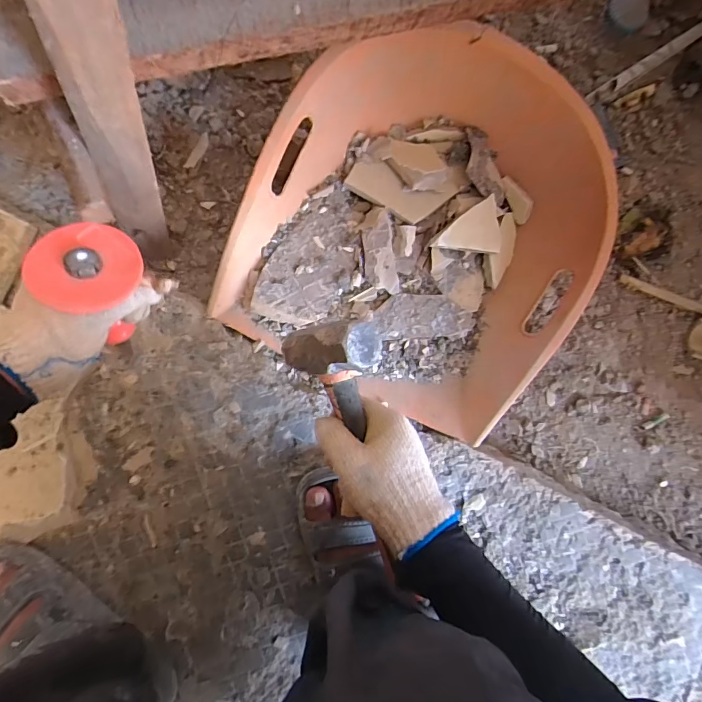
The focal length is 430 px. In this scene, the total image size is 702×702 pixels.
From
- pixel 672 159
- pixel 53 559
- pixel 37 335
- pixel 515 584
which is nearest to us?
pixel 37 335

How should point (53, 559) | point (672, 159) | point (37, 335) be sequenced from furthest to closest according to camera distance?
point (672, 159), point (53, 559), point (37, 335)

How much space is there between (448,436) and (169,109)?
1.839 feet

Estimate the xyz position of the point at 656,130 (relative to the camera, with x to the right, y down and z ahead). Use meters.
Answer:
(0.454, -0.327, 0.644)

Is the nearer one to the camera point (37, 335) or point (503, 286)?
point (37, 335)

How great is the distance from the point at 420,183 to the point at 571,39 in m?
0.343

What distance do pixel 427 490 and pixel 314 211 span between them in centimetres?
36.4

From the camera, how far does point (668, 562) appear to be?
0.590 m

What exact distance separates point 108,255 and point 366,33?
1.000 feet

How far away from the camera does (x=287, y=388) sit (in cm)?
50.6

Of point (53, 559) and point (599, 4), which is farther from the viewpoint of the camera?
point (599, 4)

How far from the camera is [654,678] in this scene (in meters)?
0.607

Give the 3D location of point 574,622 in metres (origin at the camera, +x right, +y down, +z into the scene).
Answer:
(0.305, 0.370, 0.591)

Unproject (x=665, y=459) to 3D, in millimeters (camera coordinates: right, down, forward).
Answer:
(499, 172, 688)

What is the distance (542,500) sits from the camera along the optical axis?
0.557 metres

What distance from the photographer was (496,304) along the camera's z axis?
58.0 cm

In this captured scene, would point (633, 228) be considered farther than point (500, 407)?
Yes

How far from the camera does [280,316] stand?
0.511m

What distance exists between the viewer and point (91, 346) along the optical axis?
0.333 metres

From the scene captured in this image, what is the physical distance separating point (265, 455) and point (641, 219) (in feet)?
2.084

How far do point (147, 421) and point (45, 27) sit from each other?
1.177 ft

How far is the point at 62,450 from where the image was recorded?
0.479 metres

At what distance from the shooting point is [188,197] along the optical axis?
23.20 inches
